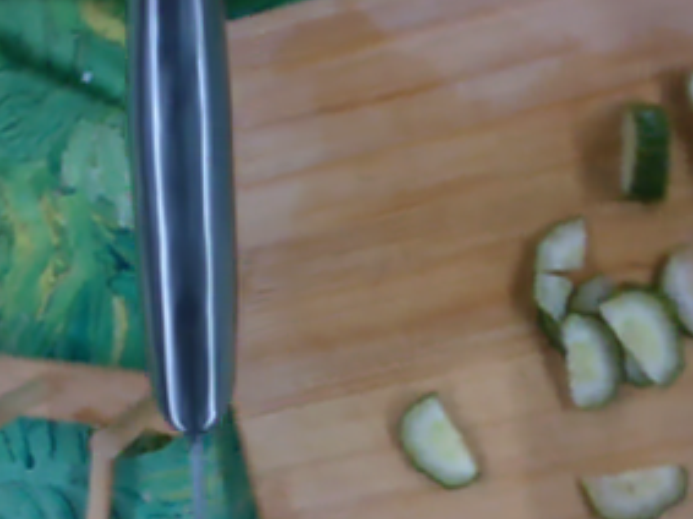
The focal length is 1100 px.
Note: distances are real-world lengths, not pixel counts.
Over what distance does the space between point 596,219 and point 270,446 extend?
0.141 m

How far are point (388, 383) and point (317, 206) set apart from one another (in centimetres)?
6.9

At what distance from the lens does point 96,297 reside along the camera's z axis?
419 mm

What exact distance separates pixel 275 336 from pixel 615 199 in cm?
12.8

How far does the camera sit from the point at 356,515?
1.329ft

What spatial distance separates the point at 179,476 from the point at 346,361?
8.0 cm

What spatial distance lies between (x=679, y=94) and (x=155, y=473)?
0.232 meters

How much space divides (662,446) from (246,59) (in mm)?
200

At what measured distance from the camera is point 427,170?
0.399 metres

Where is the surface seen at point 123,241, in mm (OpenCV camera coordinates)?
(-85, -7, 417)

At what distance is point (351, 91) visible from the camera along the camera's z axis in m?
0.399

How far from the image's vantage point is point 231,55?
1.310ft

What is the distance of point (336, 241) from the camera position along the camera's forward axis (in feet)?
1.317

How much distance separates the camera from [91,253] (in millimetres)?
418

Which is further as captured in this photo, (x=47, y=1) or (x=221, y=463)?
(x=221, y=463)

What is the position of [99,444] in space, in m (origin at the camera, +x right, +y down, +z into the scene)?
(-0.095, 0.071, 0.415)

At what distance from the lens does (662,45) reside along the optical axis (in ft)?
1.298

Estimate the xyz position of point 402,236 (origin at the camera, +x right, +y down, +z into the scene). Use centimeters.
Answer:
(2.0, -0.8, 40.1)

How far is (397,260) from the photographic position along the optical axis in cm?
40.1
